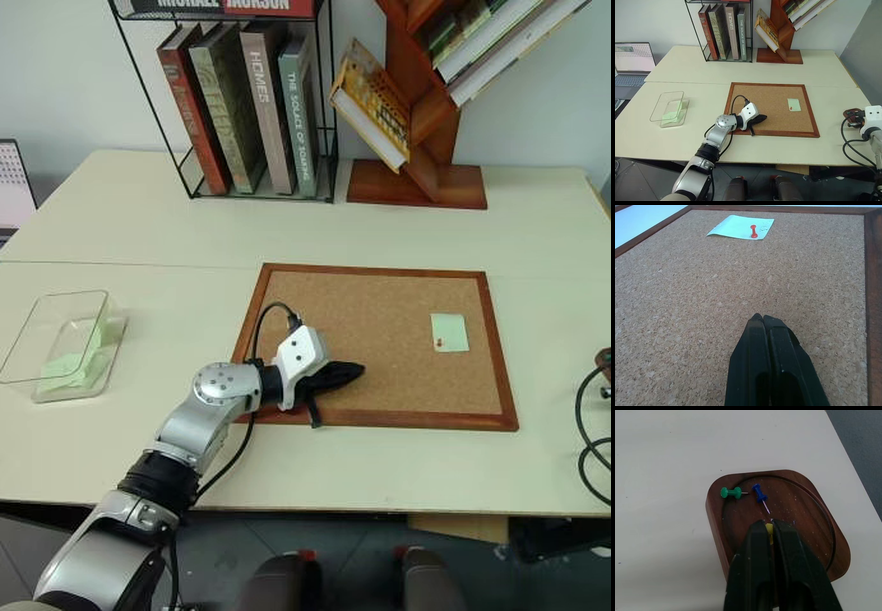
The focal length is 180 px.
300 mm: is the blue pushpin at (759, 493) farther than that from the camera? no
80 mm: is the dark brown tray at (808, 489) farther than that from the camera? yes
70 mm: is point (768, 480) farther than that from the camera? yes
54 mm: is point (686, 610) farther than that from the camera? yes
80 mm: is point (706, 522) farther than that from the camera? yes
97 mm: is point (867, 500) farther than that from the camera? yes
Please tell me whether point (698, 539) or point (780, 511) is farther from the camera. point (780, 511)
